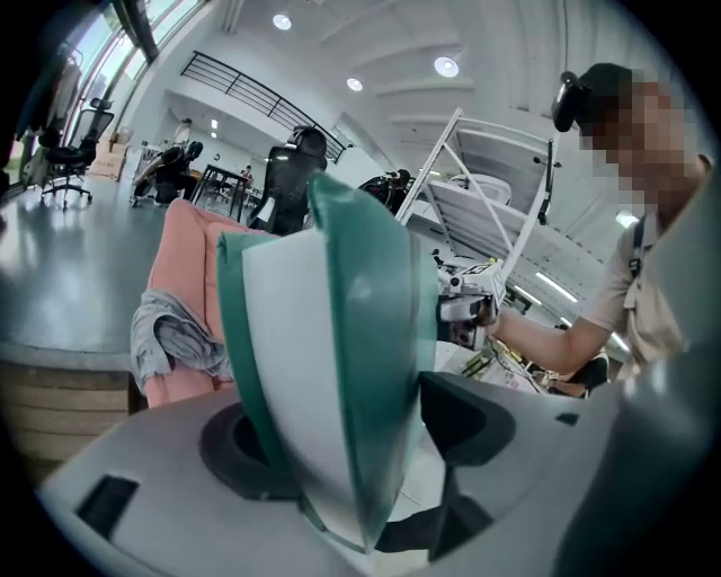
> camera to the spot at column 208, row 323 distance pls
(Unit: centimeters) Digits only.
43.2
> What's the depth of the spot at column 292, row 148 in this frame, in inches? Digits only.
34.1
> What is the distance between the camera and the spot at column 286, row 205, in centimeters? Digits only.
103.9
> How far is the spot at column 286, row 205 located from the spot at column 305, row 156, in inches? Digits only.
13.8
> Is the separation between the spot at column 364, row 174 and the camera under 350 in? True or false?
true
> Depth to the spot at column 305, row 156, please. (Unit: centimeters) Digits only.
88.3
